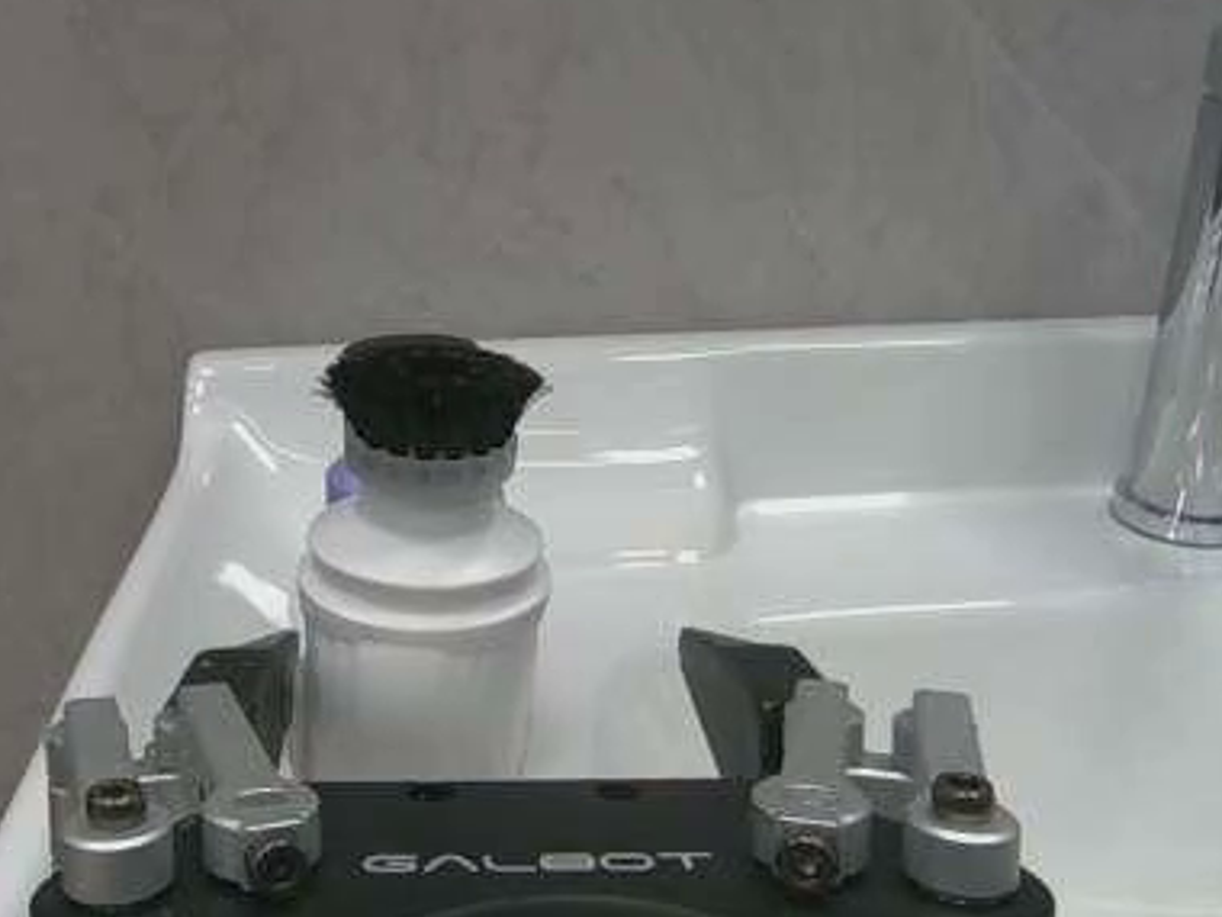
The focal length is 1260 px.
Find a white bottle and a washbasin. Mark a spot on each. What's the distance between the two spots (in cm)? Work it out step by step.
White bottle: at (419, 587), depth ≈ 17.9 cm
Washbasin: at (1213, 725), depth ≈ 44.0 cm
Offset in the image plane ≈ 29.3 cm
Depth offset = 44.0 - 17.9 = 26.1 cm
Distance = √(offset in the image plane² + depth offset²) = √(29.3² + 26.1²) = 39.2 cm
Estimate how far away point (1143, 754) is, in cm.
43.9
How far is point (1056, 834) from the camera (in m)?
0.434
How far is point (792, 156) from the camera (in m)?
0.514
